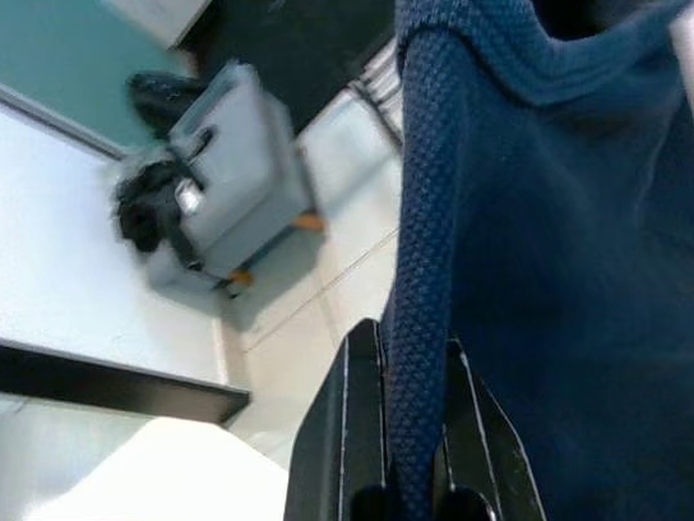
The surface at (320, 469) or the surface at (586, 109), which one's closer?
The surface at (320, 469) is nearer the lens.

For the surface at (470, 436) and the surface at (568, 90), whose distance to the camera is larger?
It would be the surface at (568, 90).

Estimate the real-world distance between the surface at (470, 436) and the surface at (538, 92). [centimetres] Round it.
Close to 6 cm.

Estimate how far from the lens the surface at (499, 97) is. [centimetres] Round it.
8 cm.

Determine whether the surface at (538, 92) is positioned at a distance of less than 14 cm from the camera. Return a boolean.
True

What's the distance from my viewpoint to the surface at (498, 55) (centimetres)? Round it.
About 7 cm from the camera.

